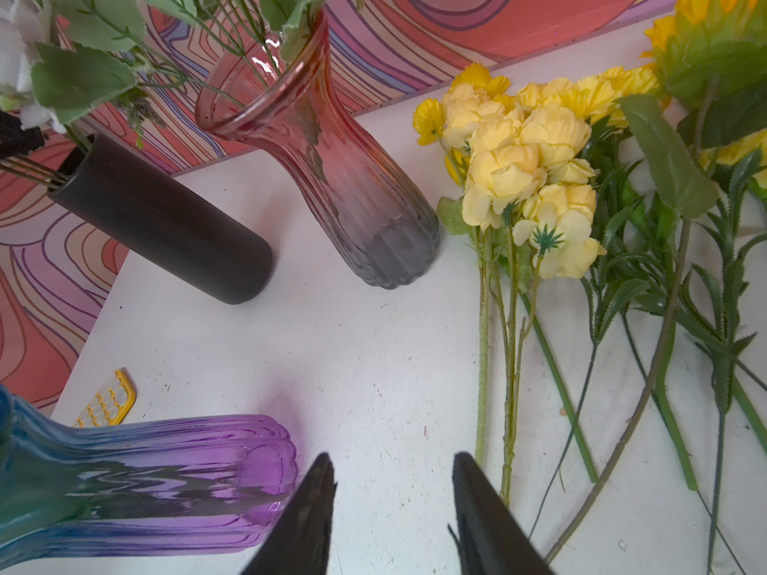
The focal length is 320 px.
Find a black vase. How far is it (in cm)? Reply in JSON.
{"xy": [121, 194], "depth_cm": 31.8}
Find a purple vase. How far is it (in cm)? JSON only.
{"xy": [373, 212], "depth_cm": 27.4}
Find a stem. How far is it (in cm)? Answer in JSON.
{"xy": [686, 222], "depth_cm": 21.4}
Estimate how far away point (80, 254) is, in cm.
65.7
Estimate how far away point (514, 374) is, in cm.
26.0
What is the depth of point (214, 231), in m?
0.388
